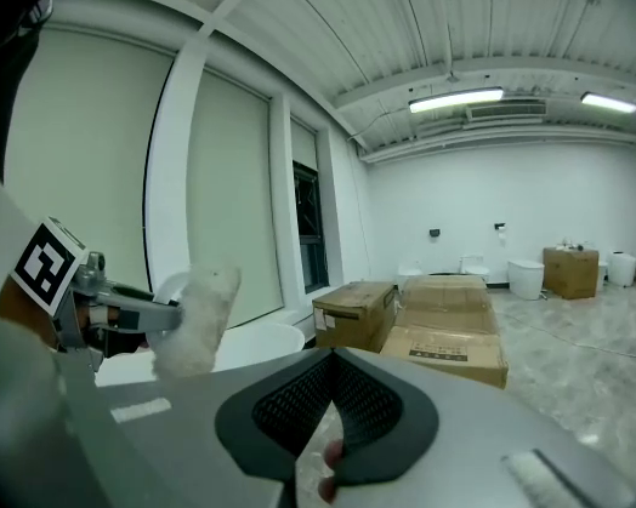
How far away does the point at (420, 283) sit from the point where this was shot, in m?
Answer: 1.06 meters.
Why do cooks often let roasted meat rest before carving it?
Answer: Resting helps the meat hold on to its juices when it is cut.
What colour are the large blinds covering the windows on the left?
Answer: Pale greenish grey
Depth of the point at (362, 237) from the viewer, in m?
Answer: 2.61 meters.
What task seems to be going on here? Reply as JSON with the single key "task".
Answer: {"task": "handling a pale, fluffy item with a gripper beside a white tub-like basin"}
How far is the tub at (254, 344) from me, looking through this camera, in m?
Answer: 0.94 meters.
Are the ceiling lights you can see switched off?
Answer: No, the ceiling lights are on.
